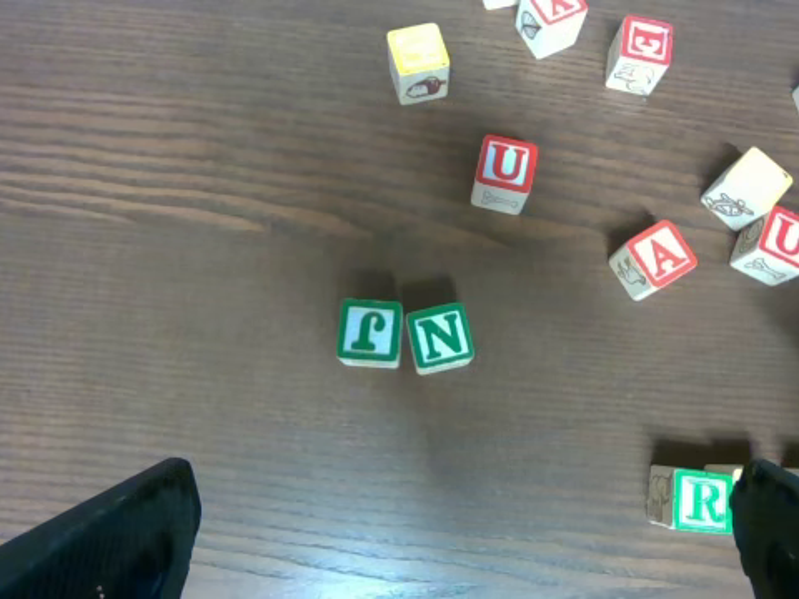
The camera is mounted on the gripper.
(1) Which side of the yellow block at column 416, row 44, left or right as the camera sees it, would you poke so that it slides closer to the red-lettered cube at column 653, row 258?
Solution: Left.
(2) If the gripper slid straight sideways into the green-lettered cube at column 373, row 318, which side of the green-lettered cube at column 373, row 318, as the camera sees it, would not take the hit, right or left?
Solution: Left.
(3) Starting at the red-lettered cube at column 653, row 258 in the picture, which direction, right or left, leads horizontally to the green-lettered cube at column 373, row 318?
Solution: Left.
